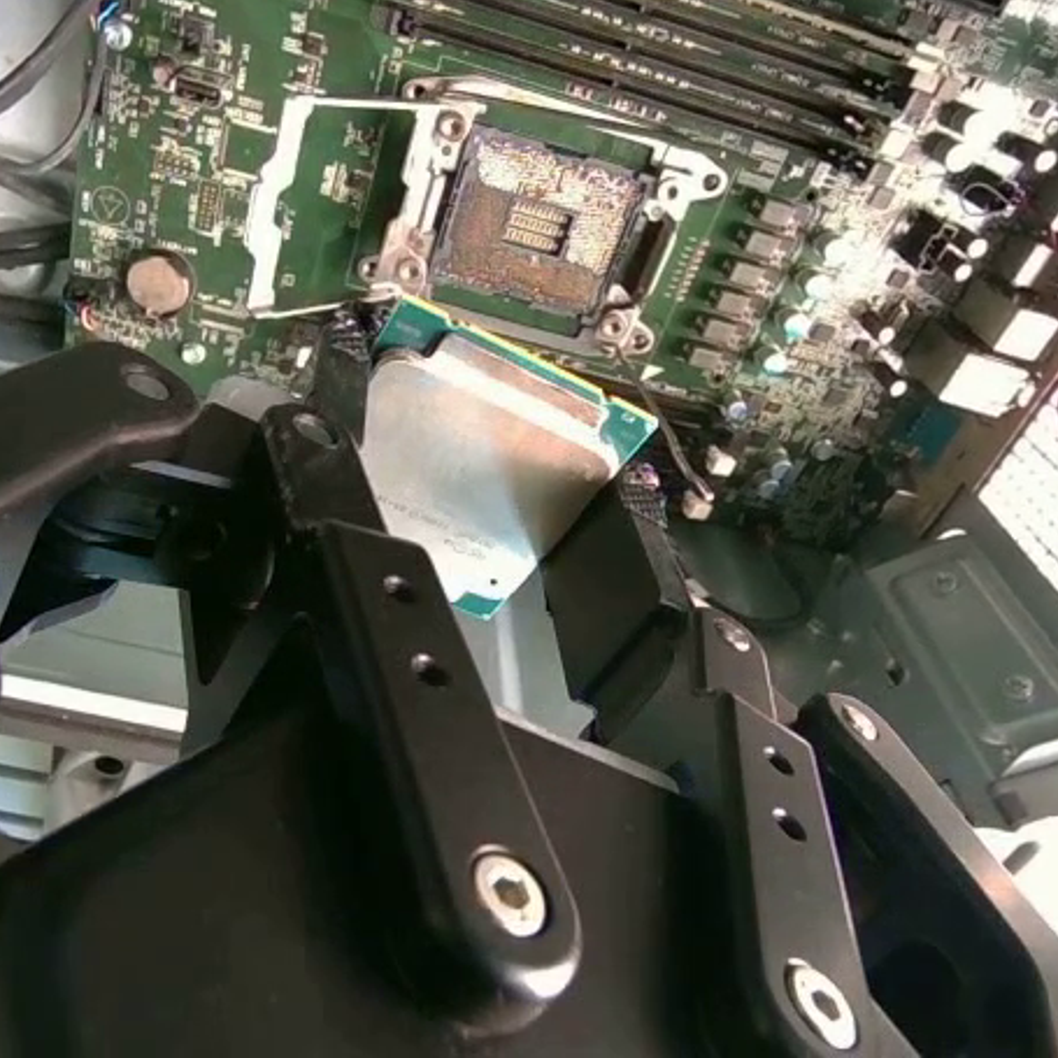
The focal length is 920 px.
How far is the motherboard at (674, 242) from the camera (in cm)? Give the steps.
True span ≈ 30.4 cm
Endpoints: (73, 242), (1042, 242)
Apparent span = 1042 - 73 = 969 px
Depth = focal length × true span / apparent span = 920 × 30.4 / 969 = 28.9 cm
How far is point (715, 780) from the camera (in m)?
0.091
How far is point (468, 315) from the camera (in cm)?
30.8
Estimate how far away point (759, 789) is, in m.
0.089
